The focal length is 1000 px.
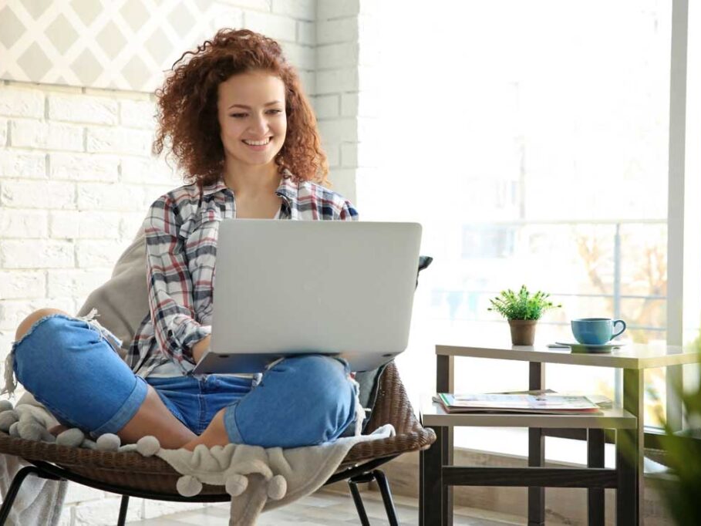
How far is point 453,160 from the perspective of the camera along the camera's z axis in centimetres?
438

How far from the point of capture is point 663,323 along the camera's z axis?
5500 mm

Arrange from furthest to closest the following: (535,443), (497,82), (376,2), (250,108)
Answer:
(497,82)
(376,2)
(535,443)
(250,108)

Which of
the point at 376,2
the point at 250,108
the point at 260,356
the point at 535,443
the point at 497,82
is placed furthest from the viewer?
the point at 497,82

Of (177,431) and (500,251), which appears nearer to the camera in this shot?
(177,431)

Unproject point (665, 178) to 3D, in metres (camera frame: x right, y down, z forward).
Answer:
(2.06, -0.55, 6.57)

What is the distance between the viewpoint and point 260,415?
1575 mm

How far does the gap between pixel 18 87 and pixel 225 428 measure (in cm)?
150

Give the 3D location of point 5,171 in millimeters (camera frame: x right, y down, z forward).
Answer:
(-929, -246, 2687)

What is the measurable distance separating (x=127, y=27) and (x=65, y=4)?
209 millimetres

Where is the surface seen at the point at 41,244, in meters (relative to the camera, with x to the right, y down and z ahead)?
(-0.86, -0.05, 2.77)

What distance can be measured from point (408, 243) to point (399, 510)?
68.7 inches

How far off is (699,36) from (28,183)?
1.90 metres

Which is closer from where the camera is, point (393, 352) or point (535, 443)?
point (393, 352)

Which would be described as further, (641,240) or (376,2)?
(641,240)

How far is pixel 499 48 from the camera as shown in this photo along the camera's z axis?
5196 millimetres

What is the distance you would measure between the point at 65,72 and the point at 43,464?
1449 mm

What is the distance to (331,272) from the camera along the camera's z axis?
1491 millimetres

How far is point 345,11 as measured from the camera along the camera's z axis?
134 inches

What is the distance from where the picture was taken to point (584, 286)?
6.15 metres

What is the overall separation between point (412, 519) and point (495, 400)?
0.96 meters

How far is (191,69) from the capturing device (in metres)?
2.14

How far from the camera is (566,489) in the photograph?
290 cm
